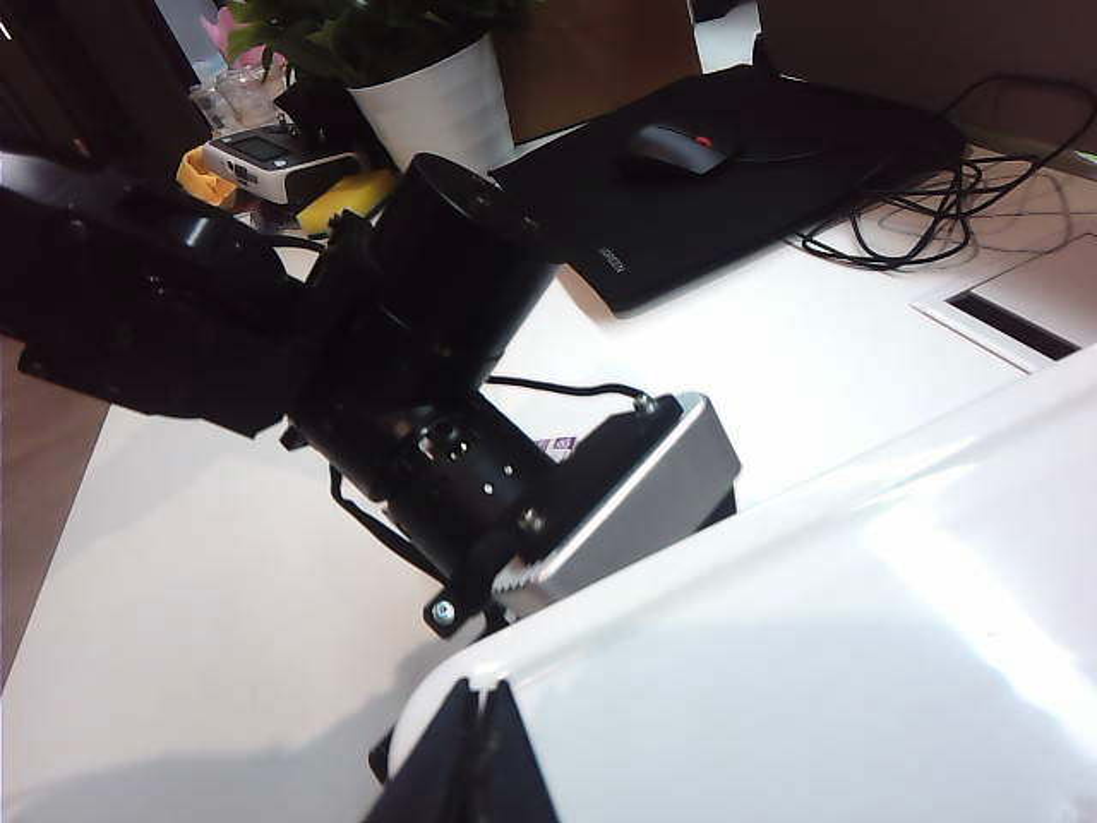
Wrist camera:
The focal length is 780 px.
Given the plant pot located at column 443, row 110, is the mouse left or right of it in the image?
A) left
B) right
B) right
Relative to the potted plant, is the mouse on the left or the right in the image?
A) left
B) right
B) right
